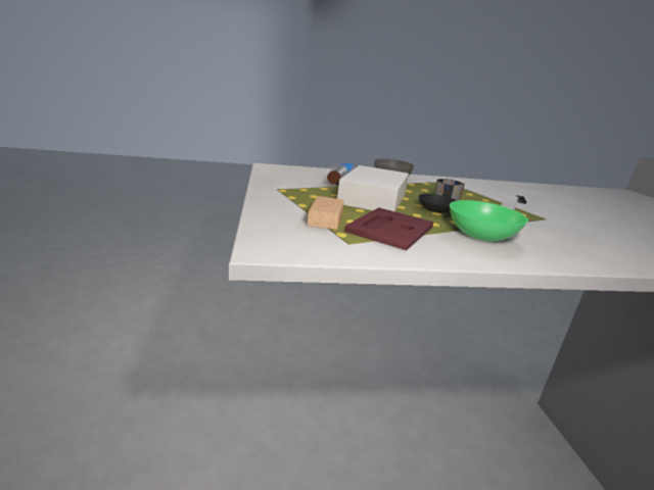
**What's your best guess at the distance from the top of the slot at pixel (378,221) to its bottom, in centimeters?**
0.7 centimeters

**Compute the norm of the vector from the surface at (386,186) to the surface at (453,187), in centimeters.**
18.3 centimeters

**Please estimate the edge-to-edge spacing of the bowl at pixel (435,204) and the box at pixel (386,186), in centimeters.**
3.6 centimeters

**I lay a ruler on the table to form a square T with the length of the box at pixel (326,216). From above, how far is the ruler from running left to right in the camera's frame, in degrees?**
5°

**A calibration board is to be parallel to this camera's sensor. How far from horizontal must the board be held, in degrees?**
67°

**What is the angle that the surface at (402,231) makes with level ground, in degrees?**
5°

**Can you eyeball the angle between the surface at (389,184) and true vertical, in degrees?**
88°

